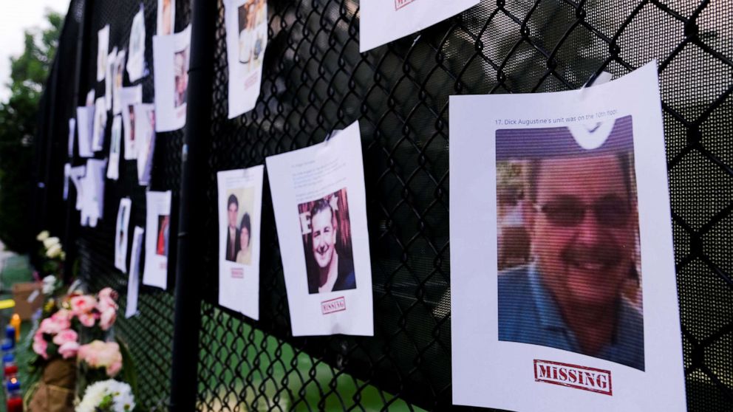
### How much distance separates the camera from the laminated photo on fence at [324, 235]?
111.7 centimeters

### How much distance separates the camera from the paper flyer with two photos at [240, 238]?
138.3 centimeters

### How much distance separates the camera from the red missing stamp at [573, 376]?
76.4 centimeters

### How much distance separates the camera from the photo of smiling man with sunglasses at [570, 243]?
76.5 centimeters

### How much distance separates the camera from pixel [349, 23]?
109.2 centimeters

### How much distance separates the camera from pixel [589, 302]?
75.3 centimeters

